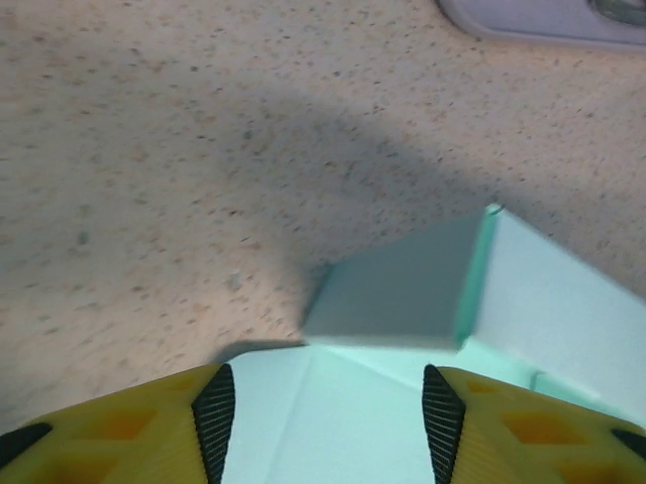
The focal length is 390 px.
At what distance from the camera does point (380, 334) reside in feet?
0.43

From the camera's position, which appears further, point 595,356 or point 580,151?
point 580,151

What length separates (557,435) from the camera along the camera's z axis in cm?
6.5

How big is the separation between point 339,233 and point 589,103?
0.23 meters

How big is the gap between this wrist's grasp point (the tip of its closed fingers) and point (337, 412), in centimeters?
10.7

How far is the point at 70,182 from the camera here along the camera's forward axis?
0.16 meters

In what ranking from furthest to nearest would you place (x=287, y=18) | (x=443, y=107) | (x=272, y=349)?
(x=443, y=107) > (x=287, y=18) > (x=272, y=349)

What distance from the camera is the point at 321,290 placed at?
19.3cm

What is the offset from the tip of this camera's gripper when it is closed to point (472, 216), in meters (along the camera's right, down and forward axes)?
(0.044, -0.042, 0.026)

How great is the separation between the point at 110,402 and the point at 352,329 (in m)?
0.09

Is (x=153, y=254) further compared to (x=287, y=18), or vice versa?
(x=287, y=18)

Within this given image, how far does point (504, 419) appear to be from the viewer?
67 millimetres

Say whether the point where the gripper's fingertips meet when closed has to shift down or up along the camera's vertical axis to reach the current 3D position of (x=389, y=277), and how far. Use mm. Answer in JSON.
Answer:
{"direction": "up", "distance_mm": 21}

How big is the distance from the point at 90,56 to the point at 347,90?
4.83 inches

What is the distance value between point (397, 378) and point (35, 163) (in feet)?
0.62

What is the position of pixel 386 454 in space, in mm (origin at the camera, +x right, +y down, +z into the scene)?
(32, 106, 195)

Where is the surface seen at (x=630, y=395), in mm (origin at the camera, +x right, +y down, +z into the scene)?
(91, 46, 115)

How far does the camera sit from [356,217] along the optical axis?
0.21 m

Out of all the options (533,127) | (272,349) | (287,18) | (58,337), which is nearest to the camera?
(58,337)

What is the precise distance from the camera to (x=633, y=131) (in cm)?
30.4

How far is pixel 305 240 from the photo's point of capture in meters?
0.19

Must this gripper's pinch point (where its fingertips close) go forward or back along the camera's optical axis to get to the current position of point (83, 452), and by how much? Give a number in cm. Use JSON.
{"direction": "back", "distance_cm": 3.7}

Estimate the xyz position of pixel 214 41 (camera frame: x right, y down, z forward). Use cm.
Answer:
(-5.3, -9.7, 18.9)

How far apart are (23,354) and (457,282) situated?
158mm

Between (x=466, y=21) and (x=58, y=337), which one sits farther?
(x=466, y=21)

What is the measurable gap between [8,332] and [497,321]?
170 mm

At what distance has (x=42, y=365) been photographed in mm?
149
